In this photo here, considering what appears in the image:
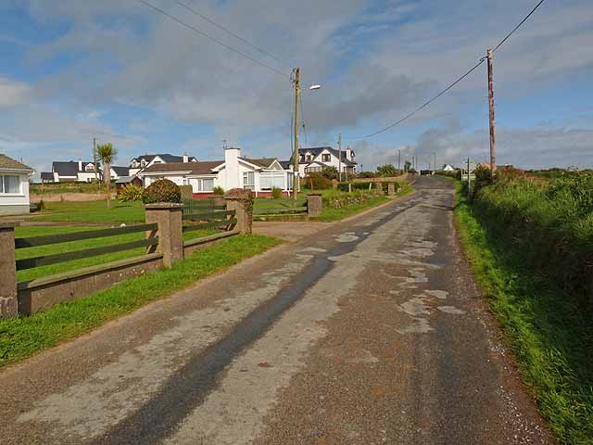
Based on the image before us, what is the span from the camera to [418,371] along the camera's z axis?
14.2ft

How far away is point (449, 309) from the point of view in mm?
6582

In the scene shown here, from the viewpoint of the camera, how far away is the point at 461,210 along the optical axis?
25.7m

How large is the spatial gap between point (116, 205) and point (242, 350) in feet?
113

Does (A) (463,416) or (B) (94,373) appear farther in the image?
(B) (94,373)

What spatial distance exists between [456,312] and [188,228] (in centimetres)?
696

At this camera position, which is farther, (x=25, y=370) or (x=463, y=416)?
(x=25, y=370)

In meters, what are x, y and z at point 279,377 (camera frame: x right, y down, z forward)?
(-0.16, 1.44, 4.18)

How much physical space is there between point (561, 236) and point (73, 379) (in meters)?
7.47

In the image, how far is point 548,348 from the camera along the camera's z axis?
15.8ft

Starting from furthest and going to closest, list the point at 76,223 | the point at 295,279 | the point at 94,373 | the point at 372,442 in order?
the point at 76,223 → the point at 295,279 → the point at 94,373 → the point at 372,442

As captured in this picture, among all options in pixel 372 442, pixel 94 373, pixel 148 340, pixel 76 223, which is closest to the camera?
pixel 372 442

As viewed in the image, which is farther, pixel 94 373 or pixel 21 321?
pixel 21 321

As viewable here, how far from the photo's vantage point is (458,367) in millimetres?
4434

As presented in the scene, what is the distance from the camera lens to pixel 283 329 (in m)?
5.58

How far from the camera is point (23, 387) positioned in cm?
402

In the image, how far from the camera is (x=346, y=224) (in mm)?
19953

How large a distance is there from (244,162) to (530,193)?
37.2m

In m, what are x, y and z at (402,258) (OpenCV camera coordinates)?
(2.62, 0.88, 11.17)

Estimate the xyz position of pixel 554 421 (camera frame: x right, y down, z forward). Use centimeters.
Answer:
(193, 149, 338)

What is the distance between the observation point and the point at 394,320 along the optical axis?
6.00 m

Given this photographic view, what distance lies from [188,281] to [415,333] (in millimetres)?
4399

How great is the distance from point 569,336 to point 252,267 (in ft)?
20.7
